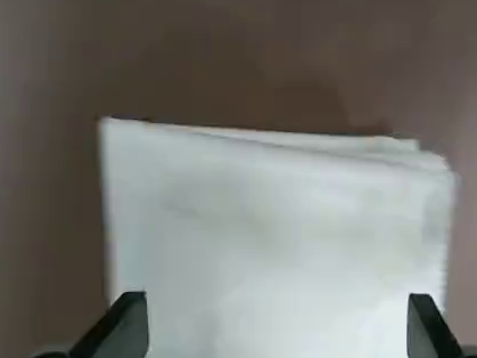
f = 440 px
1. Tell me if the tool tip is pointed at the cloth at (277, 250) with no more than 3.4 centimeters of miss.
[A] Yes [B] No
A
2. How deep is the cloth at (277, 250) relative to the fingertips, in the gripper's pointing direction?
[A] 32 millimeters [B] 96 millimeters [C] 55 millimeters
B
